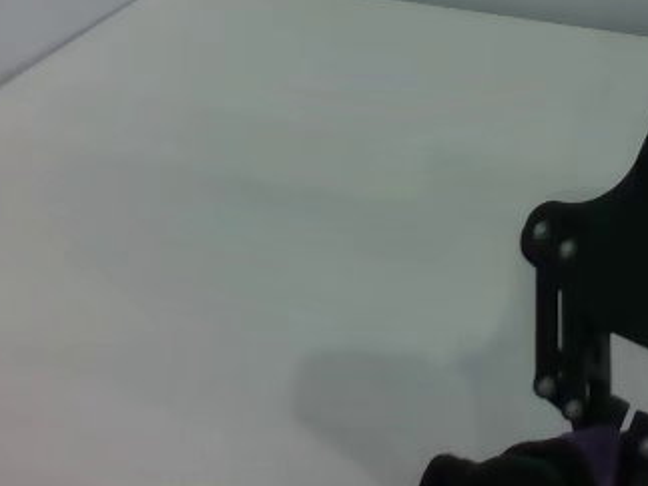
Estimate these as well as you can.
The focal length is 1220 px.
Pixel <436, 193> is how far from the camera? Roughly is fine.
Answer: 55 cm.
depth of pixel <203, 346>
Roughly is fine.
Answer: 45 cm.
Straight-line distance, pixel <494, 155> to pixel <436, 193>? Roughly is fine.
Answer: 5 cm.
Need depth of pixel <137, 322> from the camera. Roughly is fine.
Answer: 46 cm.
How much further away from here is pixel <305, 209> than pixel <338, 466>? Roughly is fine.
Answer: 14 cm.
